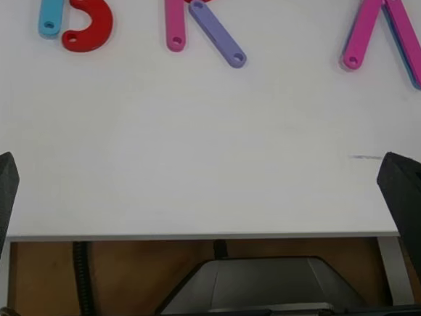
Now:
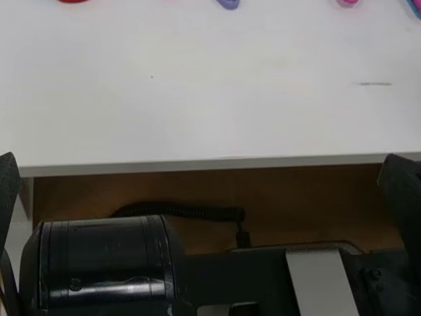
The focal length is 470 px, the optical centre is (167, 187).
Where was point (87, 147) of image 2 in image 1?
[90, 217]
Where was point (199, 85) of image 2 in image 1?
[202, 152]
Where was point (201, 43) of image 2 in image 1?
[205, 105]
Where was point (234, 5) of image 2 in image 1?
[241, 63]
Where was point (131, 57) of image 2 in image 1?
[136, 118]
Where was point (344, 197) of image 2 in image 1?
hidden
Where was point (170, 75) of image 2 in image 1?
[174, 140]
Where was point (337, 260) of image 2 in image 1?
out of view
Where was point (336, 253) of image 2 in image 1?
out of view
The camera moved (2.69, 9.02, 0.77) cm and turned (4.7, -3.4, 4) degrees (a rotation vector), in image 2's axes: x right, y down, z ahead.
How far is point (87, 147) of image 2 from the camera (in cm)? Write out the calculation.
In image 1: (90, 217)
Lens distortion: small
Without the rotation = (90, 217) rotated by (-4.7, 3.4, -4) degrees = (121, 260)
Parallax in y = 260 − 147 = 113 px
Pixels from centre = 260 − 187 = 73 px
Depth = (focal length × move down − pixels from centre × move ahead) / parallax = (470 × 9.02 − 73 × 0.77) / 113 = (4239.4 − 56.21) / 113 = 4183.19 / 113 = 37.0 cm
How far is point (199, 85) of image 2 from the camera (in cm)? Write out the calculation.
In image 1: (202, 152)
Lens distortion: small
Without the rotation = (202, 152) rotated by (-4.7, 3.4, -4) degrees = (229, 187)
Parallax in y = 187 − 85 = 102 px
Pixels from centre = 187 − 187 = 0 px
Depth = (focal length × move down − pixels from centre × move ahead) / parallax = (470 × 9.02 − 0 × 0.77) / 102 = (4239.4 − 0) / 102 = 4239.4 / 102 = 41.6 cm
